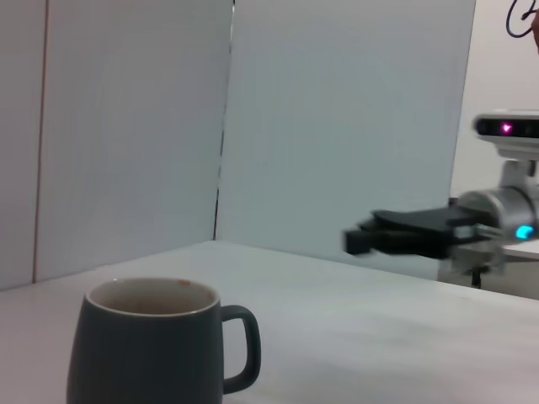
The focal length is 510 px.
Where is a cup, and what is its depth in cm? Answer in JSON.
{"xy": [144, 348], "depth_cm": 26.8}
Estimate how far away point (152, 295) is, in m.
0.34
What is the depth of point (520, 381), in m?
0.44
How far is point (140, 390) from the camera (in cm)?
26.9
